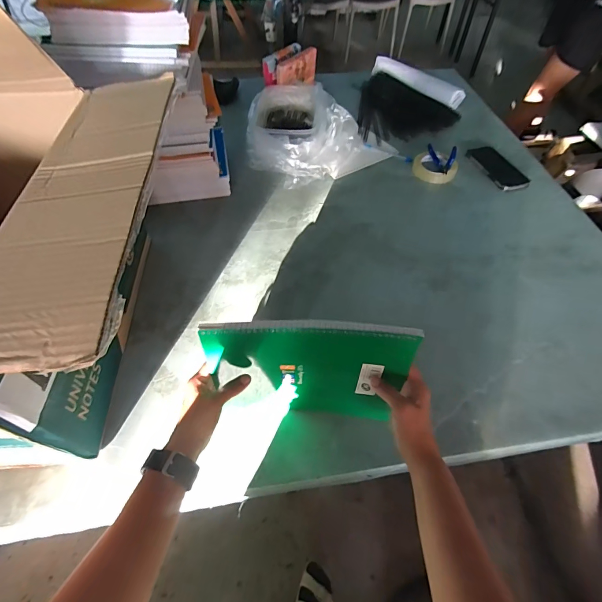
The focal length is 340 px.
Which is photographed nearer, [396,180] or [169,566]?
[396,180]

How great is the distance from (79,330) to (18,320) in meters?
0.052

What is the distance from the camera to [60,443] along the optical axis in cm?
39.9

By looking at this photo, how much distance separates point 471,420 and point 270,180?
0.663 meters

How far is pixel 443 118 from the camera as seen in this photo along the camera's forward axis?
3.232 feet

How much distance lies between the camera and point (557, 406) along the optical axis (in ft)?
1.747

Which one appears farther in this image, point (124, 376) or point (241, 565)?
point (241, 565)

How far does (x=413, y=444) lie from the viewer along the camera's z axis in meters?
0.384

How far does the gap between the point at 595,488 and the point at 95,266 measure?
164.4cm

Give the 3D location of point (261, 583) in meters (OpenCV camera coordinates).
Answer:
(-0.124, 0.878, 1.064)

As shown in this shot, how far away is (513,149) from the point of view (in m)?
0.904

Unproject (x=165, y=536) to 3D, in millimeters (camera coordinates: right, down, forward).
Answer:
(-138, 239, 347)

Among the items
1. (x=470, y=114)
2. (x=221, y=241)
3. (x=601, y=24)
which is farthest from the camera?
(x=601, y=24)

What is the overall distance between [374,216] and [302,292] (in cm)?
26.2

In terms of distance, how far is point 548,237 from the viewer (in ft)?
2.424

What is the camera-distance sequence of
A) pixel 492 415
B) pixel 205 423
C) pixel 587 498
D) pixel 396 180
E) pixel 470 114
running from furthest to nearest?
pixel 587 498
pixel 470 114
pixel 396 180
pixel 492 415
pixel 205 423

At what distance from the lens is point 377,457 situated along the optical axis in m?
0.480

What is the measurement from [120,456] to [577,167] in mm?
1602

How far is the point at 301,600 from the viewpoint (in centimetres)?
100.8

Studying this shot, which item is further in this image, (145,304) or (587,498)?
(587,498)

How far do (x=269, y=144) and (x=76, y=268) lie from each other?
2.179ft

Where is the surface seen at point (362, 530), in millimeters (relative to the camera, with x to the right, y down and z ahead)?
(216, 801, 1196)

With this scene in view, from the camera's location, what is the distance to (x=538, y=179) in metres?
0.835
